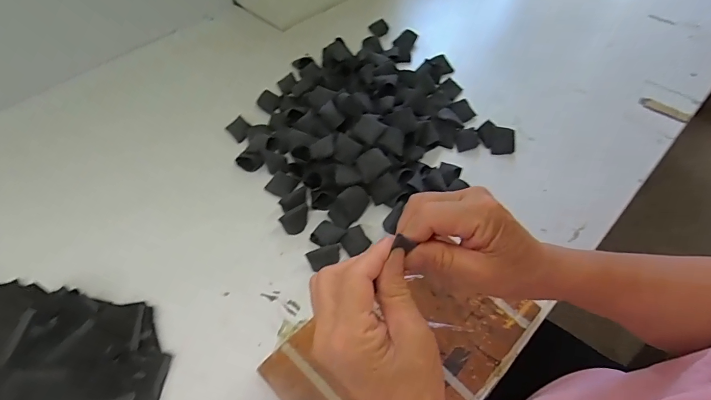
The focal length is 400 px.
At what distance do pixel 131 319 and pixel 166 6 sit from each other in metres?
0.67

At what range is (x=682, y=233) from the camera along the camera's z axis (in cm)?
159.0

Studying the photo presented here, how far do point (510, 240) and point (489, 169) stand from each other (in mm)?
374

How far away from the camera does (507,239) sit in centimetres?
24.4

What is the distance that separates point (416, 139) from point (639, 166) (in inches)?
13.11

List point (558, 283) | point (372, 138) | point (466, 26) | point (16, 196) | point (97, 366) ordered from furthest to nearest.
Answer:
point (466, 26)
point (16, 196)
point (372, 138)
point (97, 366)
point (558, 283)

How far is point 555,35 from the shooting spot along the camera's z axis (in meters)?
1.25

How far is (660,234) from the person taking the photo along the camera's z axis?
5.238 feet

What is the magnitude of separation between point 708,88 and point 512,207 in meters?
0.47

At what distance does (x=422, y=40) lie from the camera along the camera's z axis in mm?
1247

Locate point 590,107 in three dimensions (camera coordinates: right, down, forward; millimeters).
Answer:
(398, -156, 669)

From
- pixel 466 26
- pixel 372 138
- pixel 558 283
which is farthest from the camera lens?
pixel 466 26

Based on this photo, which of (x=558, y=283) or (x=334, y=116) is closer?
(x=558, y=283)

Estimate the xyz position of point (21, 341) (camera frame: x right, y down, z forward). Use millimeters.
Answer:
(-313, 133, 370)

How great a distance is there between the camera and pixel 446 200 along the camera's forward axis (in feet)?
0.84

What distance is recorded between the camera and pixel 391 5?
1082mm

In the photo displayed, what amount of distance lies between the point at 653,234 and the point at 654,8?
0.88 metres

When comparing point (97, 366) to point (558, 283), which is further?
point (97, 366)

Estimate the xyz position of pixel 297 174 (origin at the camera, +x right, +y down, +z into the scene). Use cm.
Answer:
(-8.4, -3.7, 57.3)

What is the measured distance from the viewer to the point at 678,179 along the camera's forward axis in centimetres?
158.5

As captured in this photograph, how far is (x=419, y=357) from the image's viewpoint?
0.709ft

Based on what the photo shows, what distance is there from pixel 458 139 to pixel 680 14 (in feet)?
3.73
